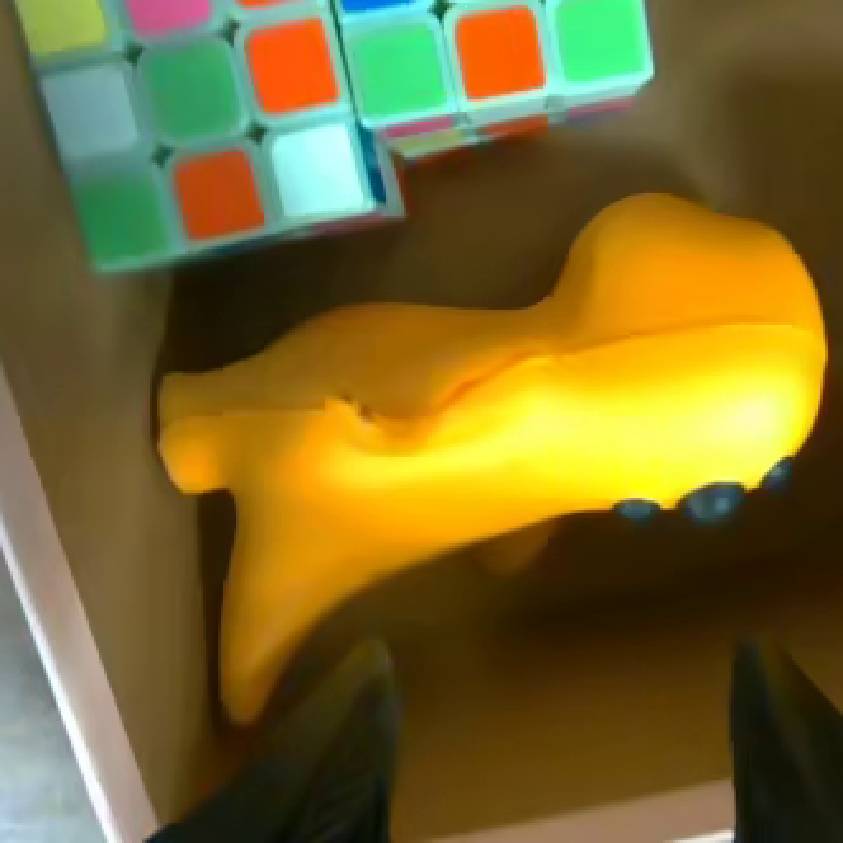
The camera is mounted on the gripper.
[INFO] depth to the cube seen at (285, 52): 15.2 cm
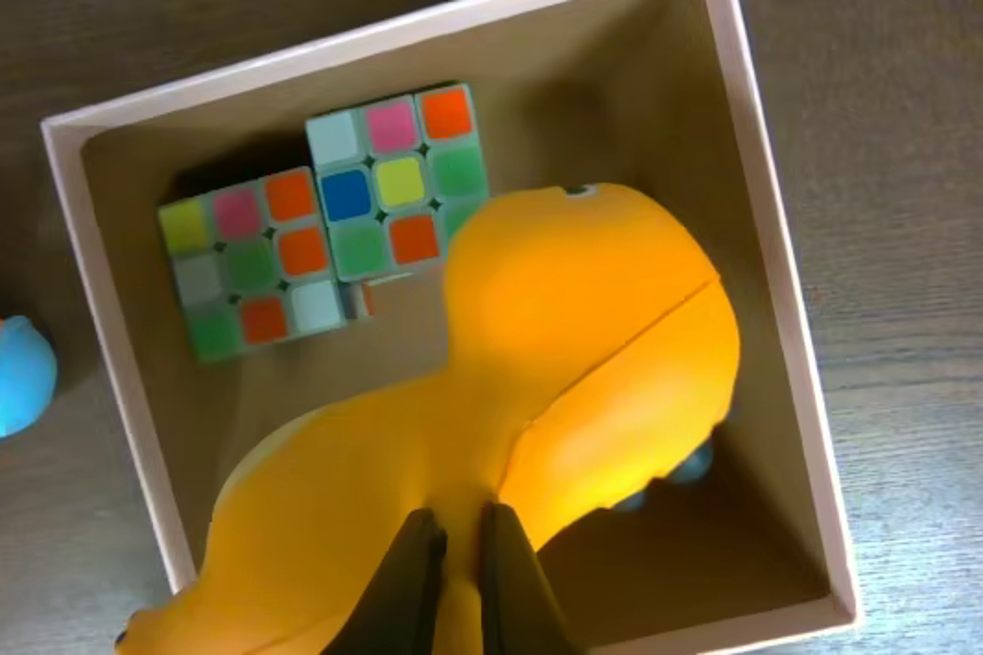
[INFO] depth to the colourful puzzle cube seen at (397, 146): 20.2 cm
